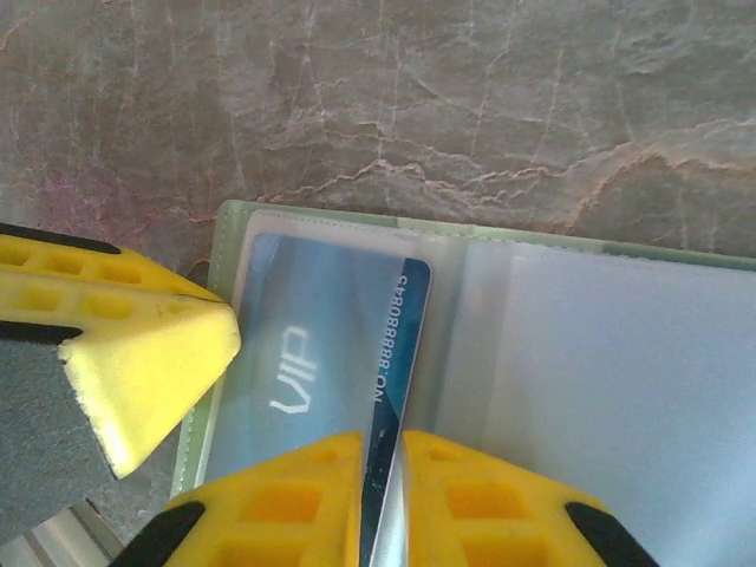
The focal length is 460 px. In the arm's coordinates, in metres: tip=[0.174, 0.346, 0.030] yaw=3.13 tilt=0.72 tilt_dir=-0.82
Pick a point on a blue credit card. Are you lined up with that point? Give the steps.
Blue credit card: at (319, 343)
Spot straight below the gripper: (403, 443)
Error right in the picture: about -0.023 m
Error up in the picture: about 0.021 m
Picture right, in the arm's axes = (cos(yaw), sin(yaw)) = (cos(3.13), sin(3.13)) = (-1.000, 0.012)
Picture up, in the arm's axes = (-sin(yaw), cos(yaw)) = (-0.012, -1.000)
Move = error right * picture right + error up * picture up = -0.023 * (-1.000, 0.012) + 0.021 * (-0.012, -1.000) = (0.023, -0.021) m
New position = tip + move = (0.174, 0.346) + (0.023, -0.021) = (0.197, 0.325) m
Length of the move = sqrt(0.023^2 + (-0.021)^2) = 0.031 m
Lined up (within 0.02 m)? 0.031 >= 0.02, so no
